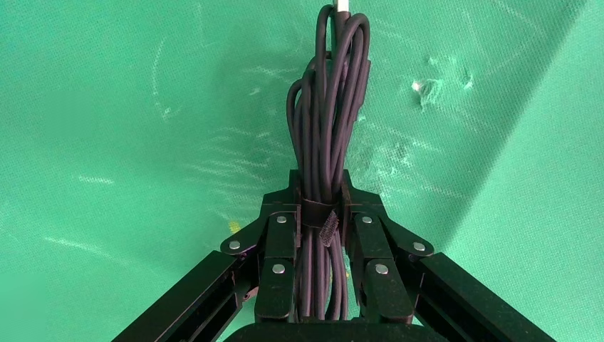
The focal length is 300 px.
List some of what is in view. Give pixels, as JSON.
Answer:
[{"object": "data cable", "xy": [328, 114]}]

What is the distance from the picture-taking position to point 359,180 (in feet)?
0.541
